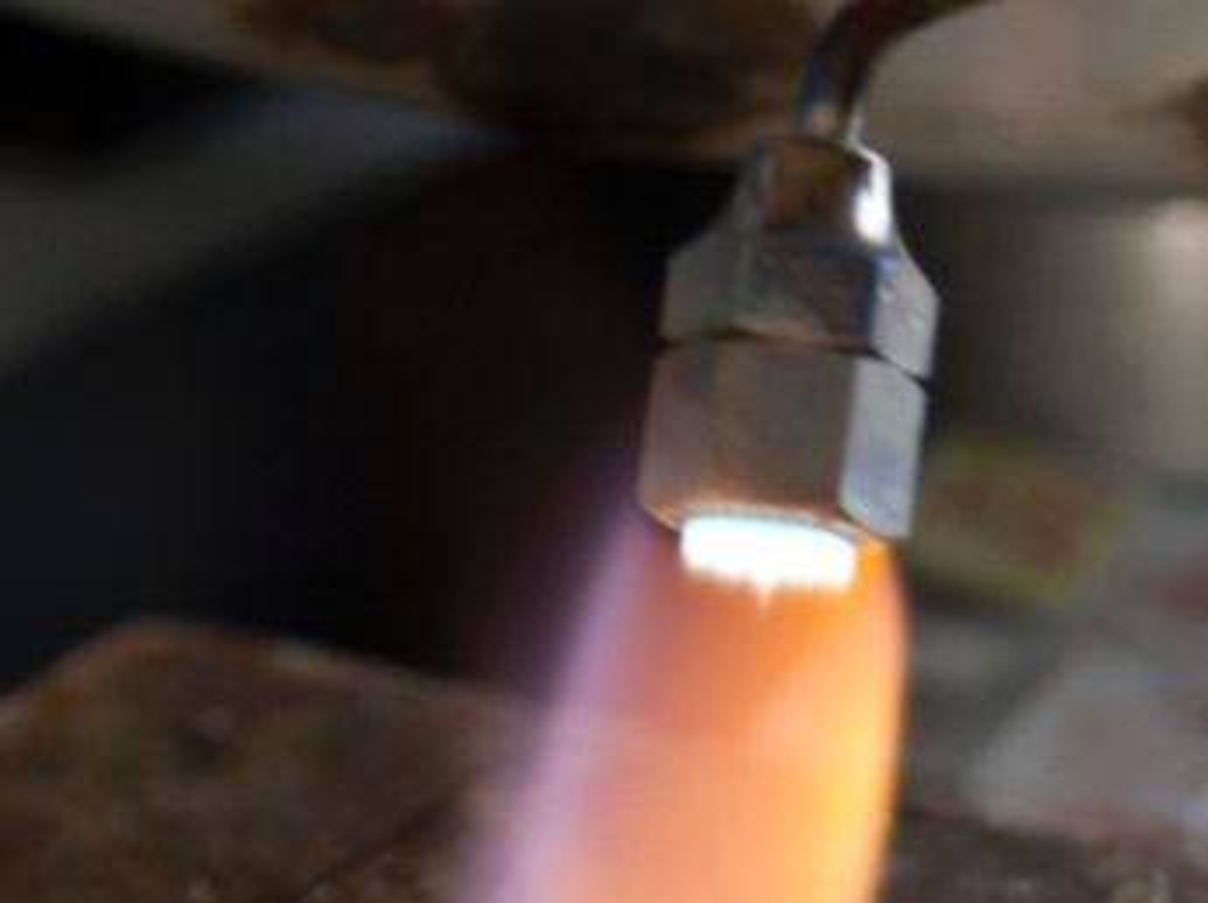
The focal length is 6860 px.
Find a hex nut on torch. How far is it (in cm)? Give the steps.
Pixel: (782, 435)
Edge pixels: (646, 421), (915, 449)
Span in pixels = √((915 − 646)² + (449 − 421)²) = 270 px
True span ≈ 1.8 cm
Depth = focal length × true span / span in pixels = 6860 × 1.8 / 270 = 45.7 cm
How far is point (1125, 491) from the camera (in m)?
0.632
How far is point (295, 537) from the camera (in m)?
0.648
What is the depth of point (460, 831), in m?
0.498
